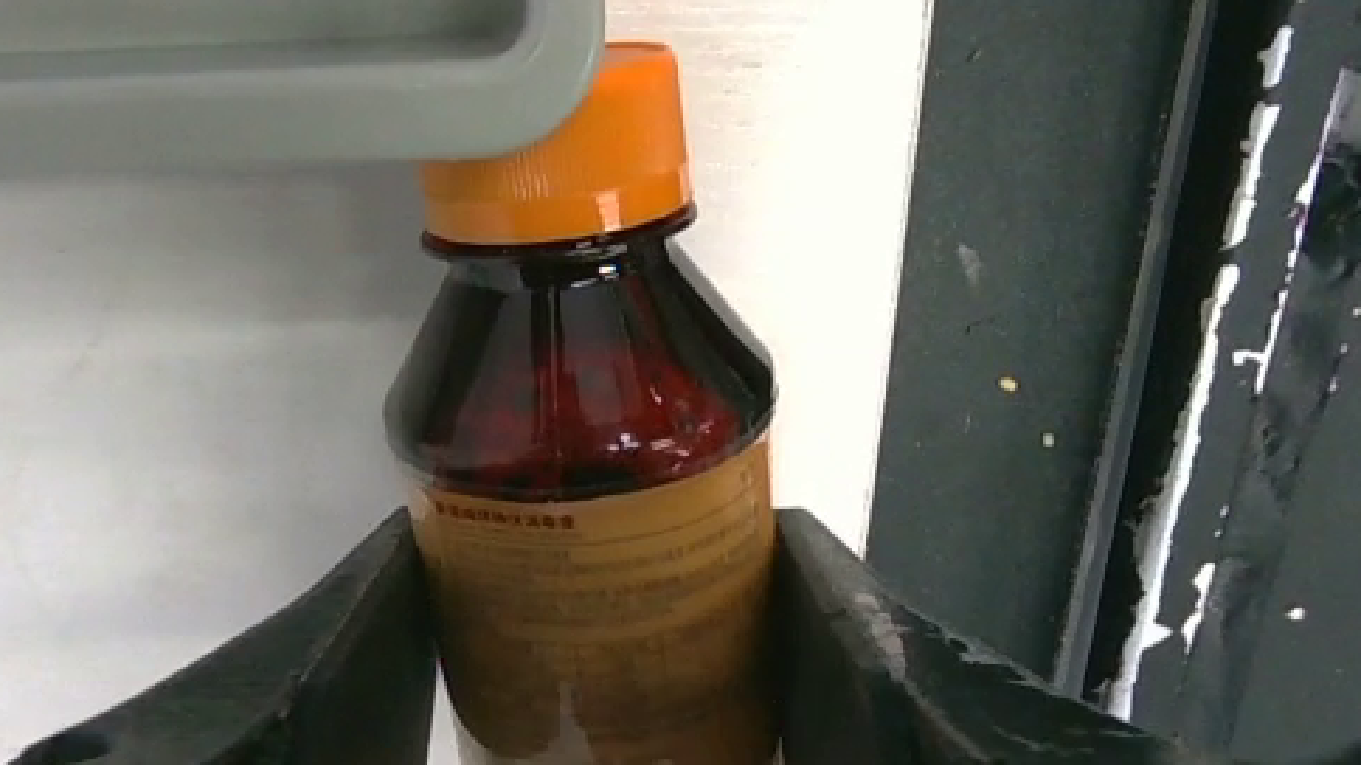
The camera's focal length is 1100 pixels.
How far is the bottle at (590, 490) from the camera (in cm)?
11.9
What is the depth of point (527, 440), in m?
0.11
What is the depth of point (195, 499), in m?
0.16
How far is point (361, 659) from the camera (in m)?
0.09
